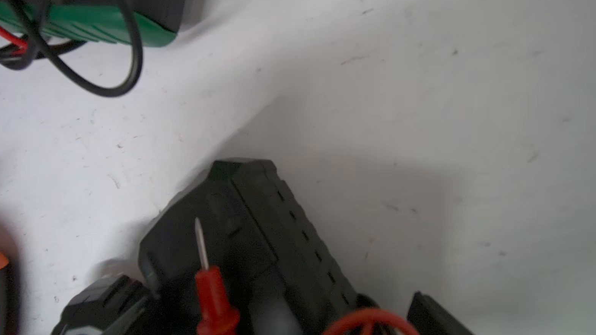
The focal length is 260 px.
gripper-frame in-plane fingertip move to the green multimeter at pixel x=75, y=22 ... Left: 7.5 cm; up: 8.9 cm.
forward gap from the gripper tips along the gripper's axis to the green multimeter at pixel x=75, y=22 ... 3.8 cm.
